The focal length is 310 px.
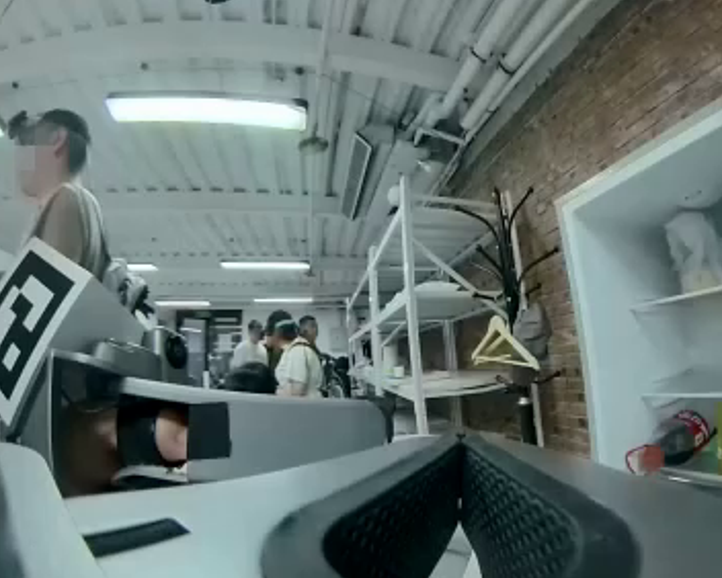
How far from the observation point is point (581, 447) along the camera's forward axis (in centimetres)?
108.5

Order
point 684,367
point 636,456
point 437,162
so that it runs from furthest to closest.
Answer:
point 437,162 > point 684,367 > point 636,456

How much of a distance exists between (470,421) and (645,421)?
6.355ft

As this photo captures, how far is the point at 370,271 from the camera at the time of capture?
249.8cm

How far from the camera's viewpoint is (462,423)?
2376 millimetres

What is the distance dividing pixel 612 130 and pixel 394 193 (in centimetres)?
137.5

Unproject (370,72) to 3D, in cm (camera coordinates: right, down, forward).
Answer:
(-1.6, -134.4, 174.4)

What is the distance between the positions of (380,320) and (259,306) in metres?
2.630

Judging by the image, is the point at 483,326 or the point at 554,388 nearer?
the point at 554,388

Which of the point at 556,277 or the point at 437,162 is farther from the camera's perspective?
the point at 437,162

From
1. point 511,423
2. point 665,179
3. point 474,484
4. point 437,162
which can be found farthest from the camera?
point 437,162

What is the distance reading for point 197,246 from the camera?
4570mm

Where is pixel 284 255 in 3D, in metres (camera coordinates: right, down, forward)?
(-1.115, -0.478, 4.636)

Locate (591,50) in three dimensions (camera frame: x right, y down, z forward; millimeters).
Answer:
(1000, -1166, 961)

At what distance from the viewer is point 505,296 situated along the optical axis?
3.306ft

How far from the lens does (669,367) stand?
508 mm

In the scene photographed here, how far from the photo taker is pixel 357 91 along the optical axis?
2.129 metres

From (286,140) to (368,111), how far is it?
2.863ft

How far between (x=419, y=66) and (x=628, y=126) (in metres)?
1.352

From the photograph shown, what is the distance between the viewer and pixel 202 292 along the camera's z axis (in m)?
4.393

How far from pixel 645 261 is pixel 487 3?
1.748 meters

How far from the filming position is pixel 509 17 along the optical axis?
3.265 ft

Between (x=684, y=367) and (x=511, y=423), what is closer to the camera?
(x=684, y=367)
